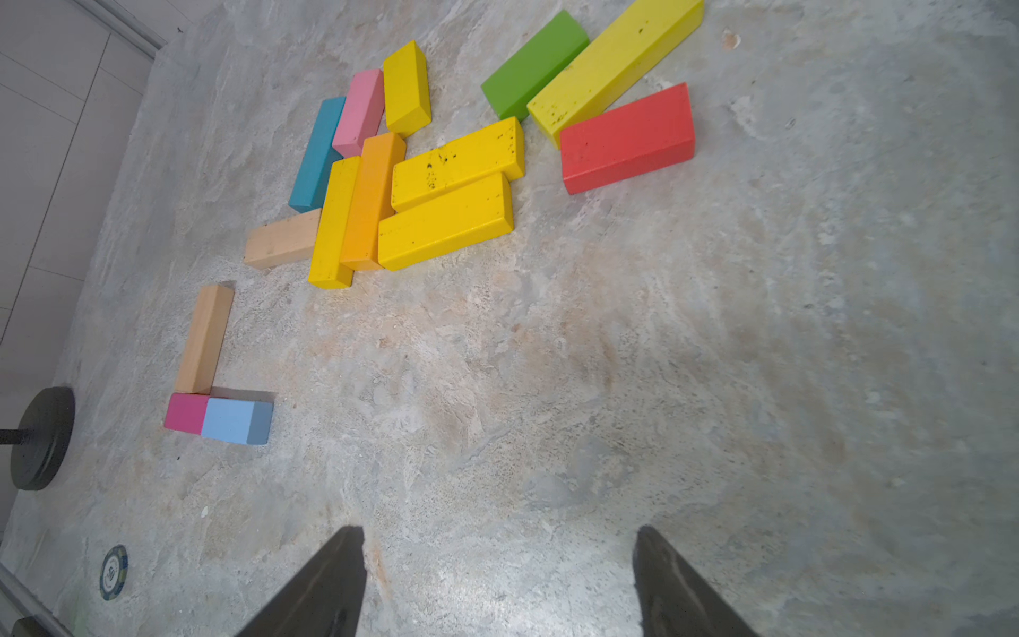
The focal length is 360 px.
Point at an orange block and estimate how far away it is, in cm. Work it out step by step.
Location: (383, 153)
Opposite edges: (359, 270), (388, 132)
Apparent size = √((388 − 359)² + (270 − 132)²) = 141 px
True size ≈ 9.4 cm
Depth = focal length × true size ÷ apparent size = 360 × 9.4 ÷ 141 = 24.0 cm
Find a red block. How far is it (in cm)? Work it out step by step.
Location: (638, 138)
Opposite edges: (618, 108), (638, 174)
Apparent size = √((638 − 618)² + (174 − 108)²) = 69 px
True size ≈ 3.3 cm
Depth = focal length × true size ÷ apparent size = 360 × 3.3 ÷ 69 = 17.2 cm
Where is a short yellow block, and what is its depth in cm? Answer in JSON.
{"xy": [486, 153], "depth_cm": 21.2}
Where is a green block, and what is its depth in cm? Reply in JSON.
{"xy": [560, 41], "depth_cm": 20.6}
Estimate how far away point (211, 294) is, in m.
0.317
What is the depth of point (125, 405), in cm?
37.7
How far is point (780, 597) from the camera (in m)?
0.127
